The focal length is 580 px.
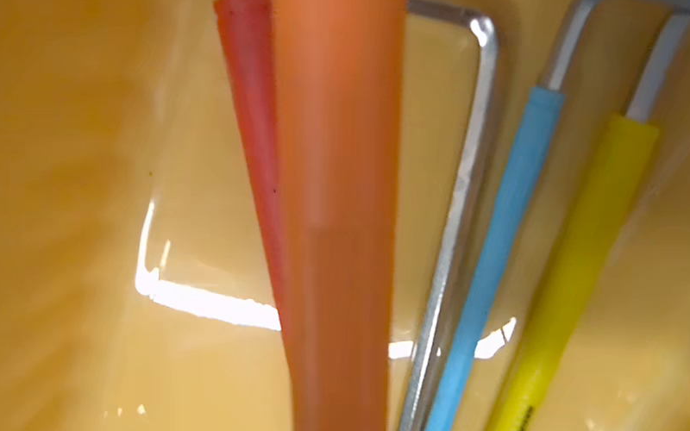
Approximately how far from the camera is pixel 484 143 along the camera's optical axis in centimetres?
12.9

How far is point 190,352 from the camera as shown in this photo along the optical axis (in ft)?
0.481

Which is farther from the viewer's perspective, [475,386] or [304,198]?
[475,386]

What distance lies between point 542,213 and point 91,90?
9.5 cm

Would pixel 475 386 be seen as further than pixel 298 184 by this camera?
Yes

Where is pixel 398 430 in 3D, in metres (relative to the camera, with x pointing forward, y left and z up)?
(0.147, -0.014, -0.053)

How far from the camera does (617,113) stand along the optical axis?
121 millimetres

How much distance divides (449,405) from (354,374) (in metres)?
0.090

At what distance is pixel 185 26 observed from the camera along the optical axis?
0.409 feet

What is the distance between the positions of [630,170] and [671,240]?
22 millimetres

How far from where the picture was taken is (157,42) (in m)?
0.124

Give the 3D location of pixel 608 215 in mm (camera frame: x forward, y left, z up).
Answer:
(124, -56, -1)

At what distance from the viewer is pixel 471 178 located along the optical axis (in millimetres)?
131

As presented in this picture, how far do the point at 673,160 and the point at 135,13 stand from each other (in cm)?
11.2

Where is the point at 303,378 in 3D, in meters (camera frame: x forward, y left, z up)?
(0.062, 0.005, -0.017)

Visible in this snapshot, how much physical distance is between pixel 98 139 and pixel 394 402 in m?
0.090

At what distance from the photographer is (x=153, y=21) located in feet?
0.397

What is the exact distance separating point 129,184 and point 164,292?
0.086ft

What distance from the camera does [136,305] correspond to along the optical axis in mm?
144

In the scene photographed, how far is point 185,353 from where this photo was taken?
0.147 m
